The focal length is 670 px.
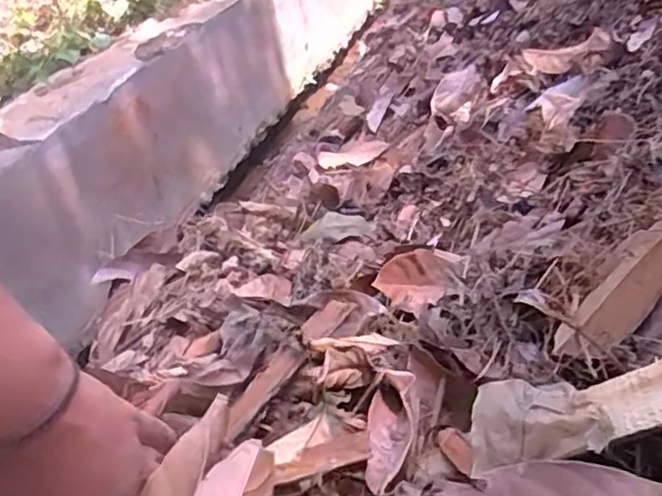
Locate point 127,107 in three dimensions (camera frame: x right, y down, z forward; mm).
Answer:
(-717, -496, 2397)

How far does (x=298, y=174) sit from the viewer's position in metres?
1.33

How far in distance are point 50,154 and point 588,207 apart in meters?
1.74

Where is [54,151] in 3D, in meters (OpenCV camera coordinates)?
(-0.808, -0.283, 1.998)

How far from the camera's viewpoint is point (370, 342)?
1.787 ft

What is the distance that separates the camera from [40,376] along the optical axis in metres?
0.33

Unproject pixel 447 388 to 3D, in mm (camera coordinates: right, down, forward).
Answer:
(96, 115, 547)

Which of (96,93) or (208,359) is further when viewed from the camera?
(96,93)

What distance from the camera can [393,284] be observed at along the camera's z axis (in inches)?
24.50

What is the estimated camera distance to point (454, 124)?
96.0 centimetres

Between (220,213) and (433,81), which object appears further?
(433,81)

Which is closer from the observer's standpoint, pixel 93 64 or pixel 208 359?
pixel 208 359

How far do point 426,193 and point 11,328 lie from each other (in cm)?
66.6

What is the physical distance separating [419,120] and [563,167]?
51.0cm

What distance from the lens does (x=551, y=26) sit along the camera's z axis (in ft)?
3.40

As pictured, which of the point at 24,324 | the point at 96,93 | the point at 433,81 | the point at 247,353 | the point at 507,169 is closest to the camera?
the point at 24,324

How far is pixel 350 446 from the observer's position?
1.511ft

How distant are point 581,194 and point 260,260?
36.5 centimetres

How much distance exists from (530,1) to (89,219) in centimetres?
138.9

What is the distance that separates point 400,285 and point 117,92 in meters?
1.98

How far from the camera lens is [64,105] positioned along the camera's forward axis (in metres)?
2.27

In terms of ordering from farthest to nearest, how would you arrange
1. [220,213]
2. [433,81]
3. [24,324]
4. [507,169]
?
[433,81] > [220,213] > [507,169] > [24,324]

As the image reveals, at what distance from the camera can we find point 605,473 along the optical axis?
345 mm
